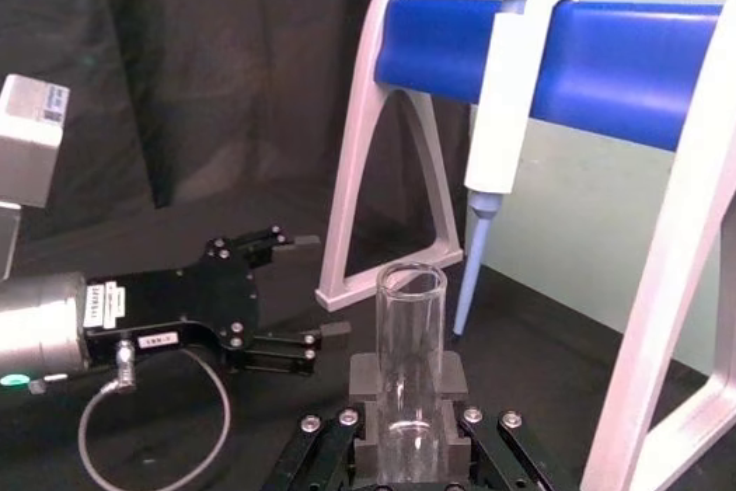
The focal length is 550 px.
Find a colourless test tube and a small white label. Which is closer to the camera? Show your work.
Colourless test tube: pixel (410, 286), depth: about 14.2 cm
Small white label: pixel (166, 338), depth: about 31.8 cm
Comparison: 14.2 < 31.8
Closer to the camera: colourless test tube
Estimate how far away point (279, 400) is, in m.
0.408
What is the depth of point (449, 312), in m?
0.509
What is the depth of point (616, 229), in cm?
78.0
